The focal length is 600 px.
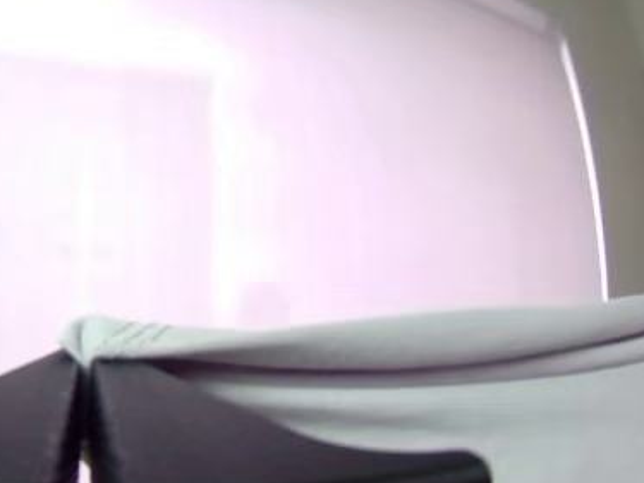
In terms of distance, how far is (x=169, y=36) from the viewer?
691 mm

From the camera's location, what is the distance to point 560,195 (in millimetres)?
1088

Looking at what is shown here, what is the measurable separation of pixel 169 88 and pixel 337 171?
0.251 meters

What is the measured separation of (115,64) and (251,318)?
0.344 meters

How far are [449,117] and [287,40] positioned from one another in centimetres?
30.4

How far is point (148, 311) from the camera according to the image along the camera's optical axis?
639 mm

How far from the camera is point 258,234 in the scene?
72.5 centimetres

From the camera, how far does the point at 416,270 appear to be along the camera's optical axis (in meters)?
0.857

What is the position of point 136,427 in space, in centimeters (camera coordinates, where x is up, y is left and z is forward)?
(-2.0, 1.9, 6.0)

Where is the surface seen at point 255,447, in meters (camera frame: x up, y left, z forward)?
(-0.020, 0.006, 0.057)

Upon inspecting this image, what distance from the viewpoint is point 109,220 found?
2.054 ft

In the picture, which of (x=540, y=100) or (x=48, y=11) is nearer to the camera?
(x=48, y=11)

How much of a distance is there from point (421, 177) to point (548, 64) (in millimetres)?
491

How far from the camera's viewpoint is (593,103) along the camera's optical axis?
1180 mm

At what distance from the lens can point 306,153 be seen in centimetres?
77.7

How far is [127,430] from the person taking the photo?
0.059 meters

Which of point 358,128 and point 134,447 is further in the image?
point 358,128

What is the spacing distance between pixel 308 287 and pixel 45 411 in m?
0.693

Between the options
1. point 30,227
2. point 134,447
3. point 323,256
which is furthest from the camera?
point 323,256

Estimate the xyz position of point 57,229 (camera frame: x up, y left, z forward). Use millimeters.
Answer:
(12, 283, 594)

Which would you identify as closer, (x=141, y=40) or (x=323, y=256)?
(x=141, y=40)

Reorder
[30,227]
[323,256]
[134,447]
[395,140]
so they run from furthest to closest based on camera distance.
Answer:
[395,140] > [323,256] > [30,227] > [134,447]

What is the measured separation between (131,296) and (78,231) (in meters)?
0.094
